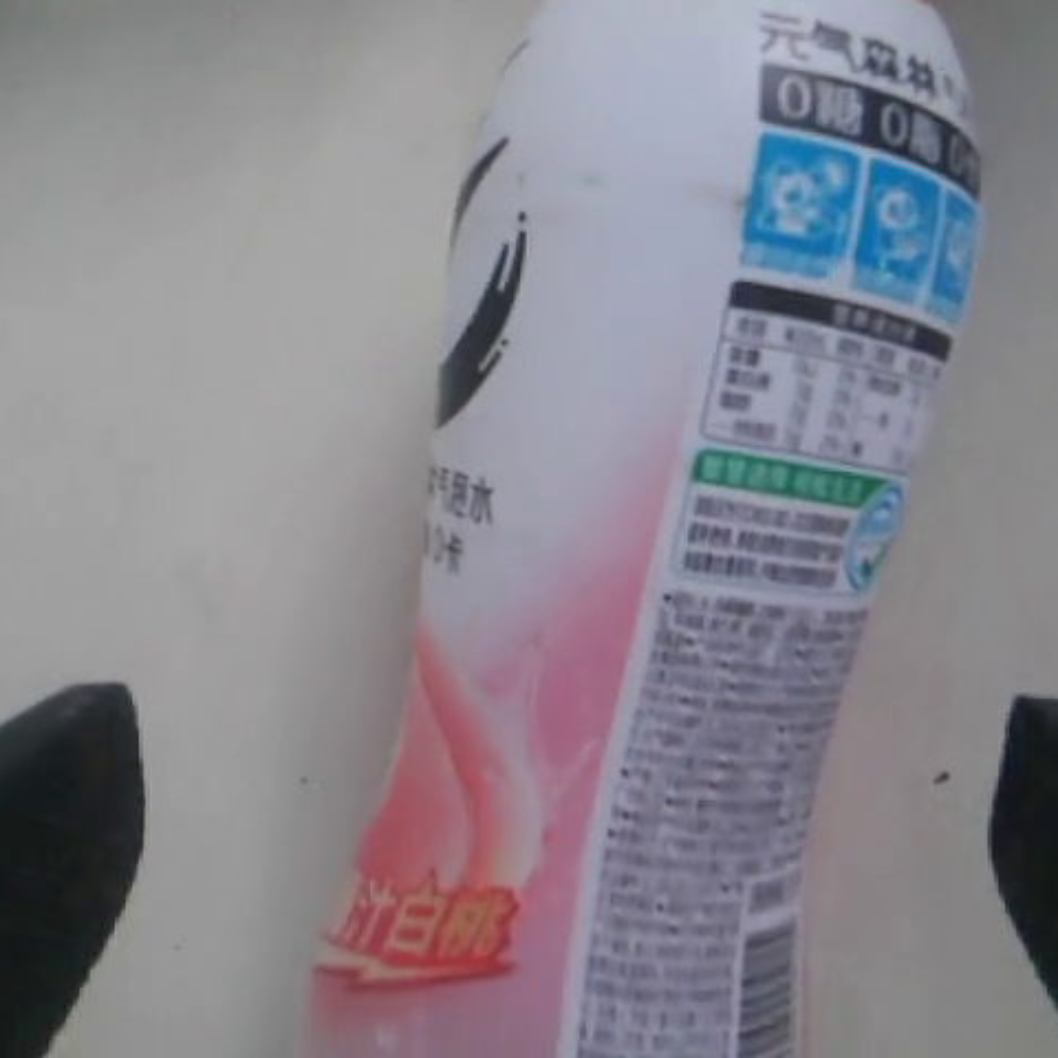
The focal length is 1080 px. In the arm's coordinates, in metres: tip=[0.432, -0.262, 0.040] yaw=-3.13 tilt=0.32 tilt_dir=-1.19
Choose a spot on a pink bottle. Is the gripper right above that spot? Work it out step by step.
Pink bottle: pixel (622, 552)
Where the gripper would land: (587, 765)
Gap right in the picture ≈ 0.003 m
Gap up in the picture ≈ 0.024 m
Picture right, in the arm's axes = (cos(yaw), sin(yaw)) = (cos(-3.13), sin(-3.13)) = (-1.000, -0.012)
Picture up, in the arm's axes = (-sin(yaw), cos(yaw)) = (0.012, -1.000)
Move = gap right × picture right + gap up × picture up = 0.003 × (-1.000, -0.012) + 0.024 × (0.012, -1.000) = (-0.003, -0.024) m
Target = tip + move = (0.432, -0.262) + (-0.003, -0.024) = (0.429, -0.286) m
Distance to move = √((-0.003)² + (-0.024)²) = 0.024 m
Lined up (within 0.02 m)? 0.024 ≥ 0.02, so no
